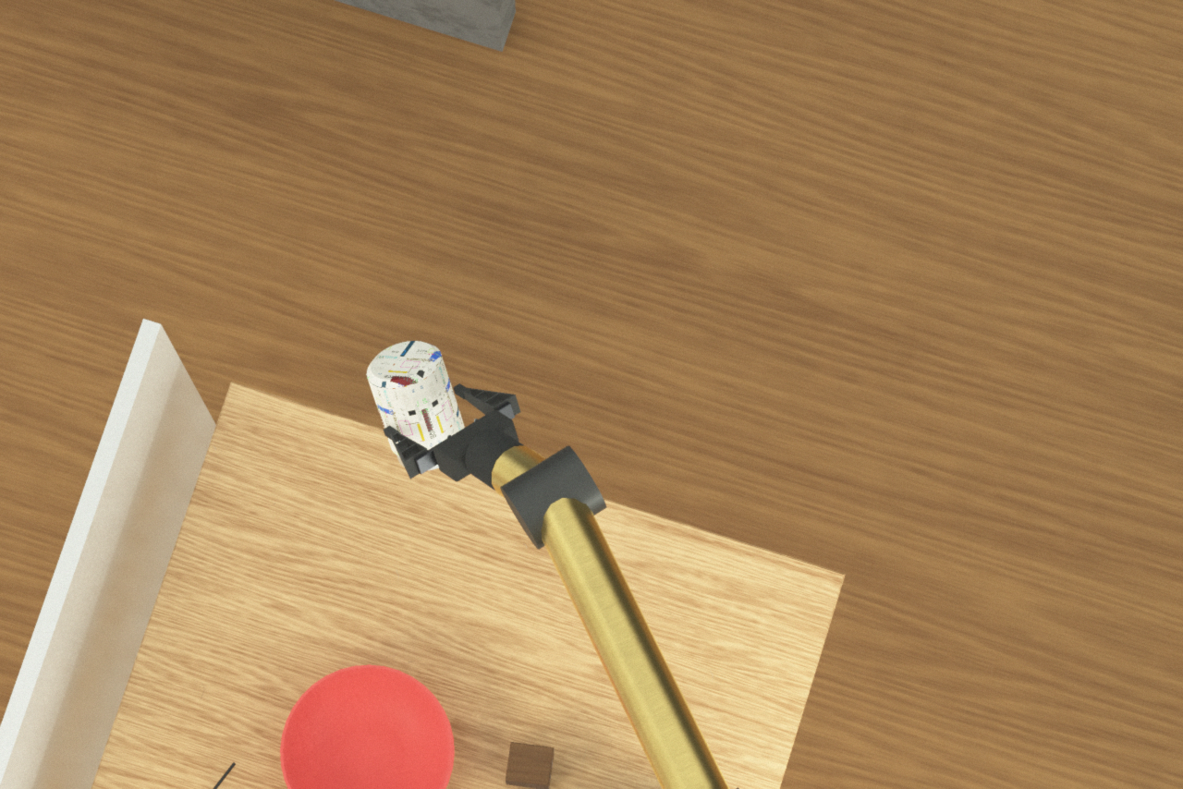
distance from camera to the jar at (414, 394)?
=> 11.9 feet
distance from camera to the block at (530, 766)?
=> 12.4 feet
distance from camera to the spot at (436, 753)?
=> 12.5 feet
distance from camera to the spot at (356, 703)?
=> 12.6 feet
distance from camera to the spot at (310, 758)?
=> 12.6 feet
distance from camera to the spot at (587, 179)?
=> 16.2 feet
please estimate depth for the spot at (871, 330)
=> 16.0 feet
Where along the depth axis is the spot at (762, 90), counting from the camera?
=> 16.3 feet
